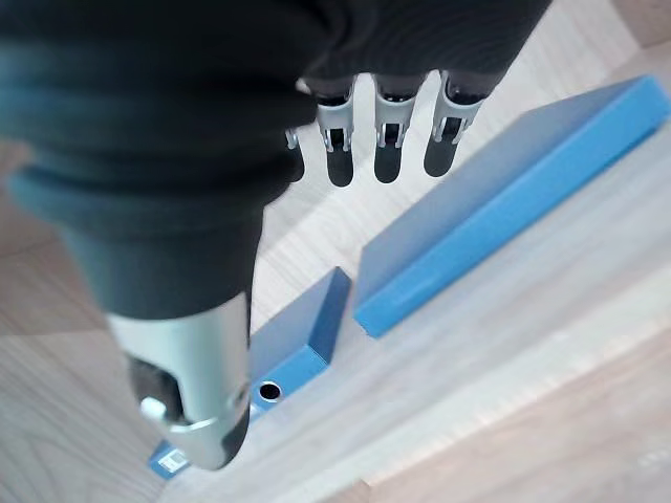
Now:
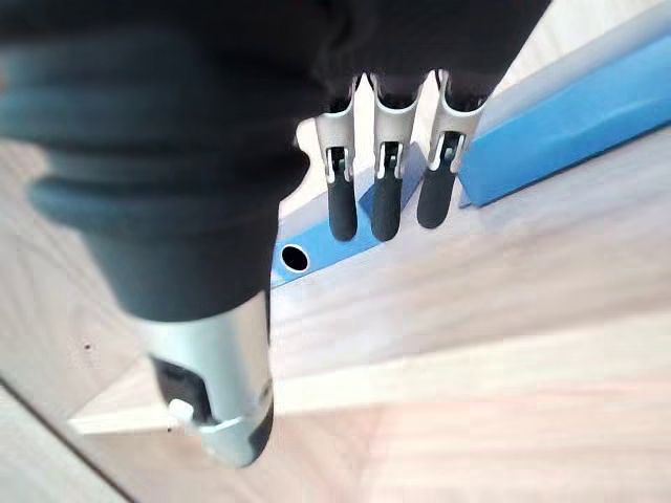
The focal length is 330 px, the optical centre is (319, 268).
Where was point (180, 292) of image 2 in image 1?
on the gripper
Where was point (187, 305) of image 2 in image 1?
on the gripper
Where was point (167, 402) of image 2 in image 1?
on the gripper
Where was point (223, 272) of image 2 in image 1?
on the gripper
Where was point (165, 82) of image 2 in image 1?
on the gripper
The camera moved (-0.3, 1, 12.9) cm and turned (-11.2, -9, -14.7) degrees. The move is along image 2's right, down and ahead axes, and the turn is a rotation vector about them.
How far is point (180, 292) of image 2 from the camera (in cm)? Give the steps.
Match in image 1: it moves with the camera, so can't triangulate
Estimated depth ≈ 6.3 cm
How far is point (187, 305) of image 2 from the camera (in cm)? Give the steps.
Match in image 1: it moves with the camera, so can't triangulate
Estimated depth ≈ 6.5 cm
